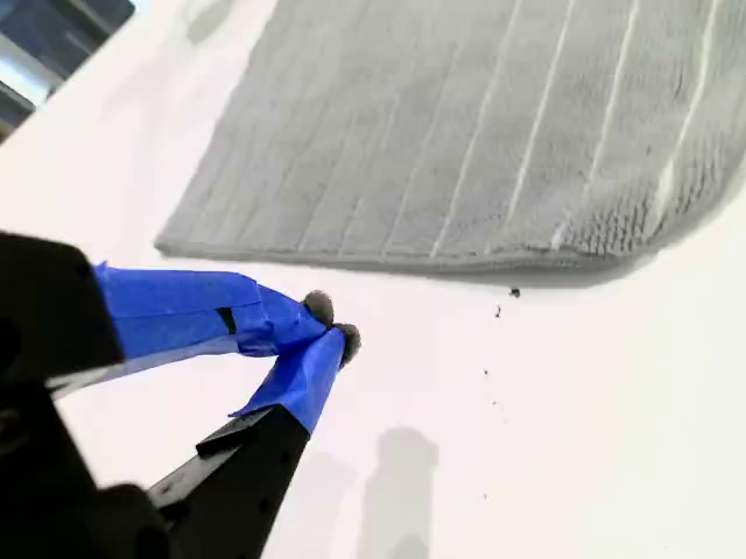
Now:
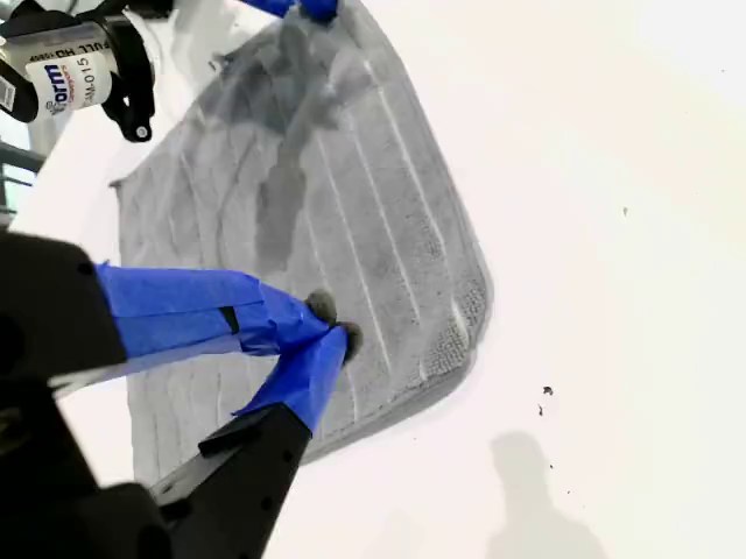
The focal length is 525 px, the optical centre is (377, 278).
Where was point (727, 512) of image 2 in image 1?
[685, 465]
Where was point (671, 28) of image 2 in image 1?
out of view
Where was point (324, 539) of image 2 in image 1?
[214, 395]
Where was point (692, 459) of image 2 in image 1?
[661, 390]
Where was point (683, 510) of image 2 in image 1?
[627, 449]
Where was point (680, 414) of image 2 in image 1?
[663, 333]
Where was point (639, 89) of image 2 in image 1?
out of view
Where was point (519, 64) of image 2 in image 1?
out of view
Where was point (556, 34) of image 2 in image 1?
out of view
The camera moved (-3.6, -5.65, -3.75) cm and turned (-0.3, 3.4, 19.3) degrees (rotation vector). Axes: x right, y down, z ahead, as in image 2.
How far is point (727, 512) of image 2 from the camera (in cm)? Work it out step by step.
In image 1: (685, 465)
Lens distortion: small
With the camera's turn undone = (685, 465) rotated by (0.3, -3.4, -19.3) degrees = (686, 352)
Shift in y = 352 - 512 = -160 px
Pixels from centre = 352 - 278 = 74 px
Depth = (focal length * move down - pixels from centre * move ahead) / shift = (525 * (-5.65) - 74 * (-3.75)) / (-160) = (-2966.25 - (-277.5)) / (-160) = -2688.75 / (-160) = 16.8 cm
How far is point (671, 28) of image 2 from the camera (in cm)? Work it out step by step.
In image 1: out of view, so can't triangulate
Depth by eye ~ 19.9 cm
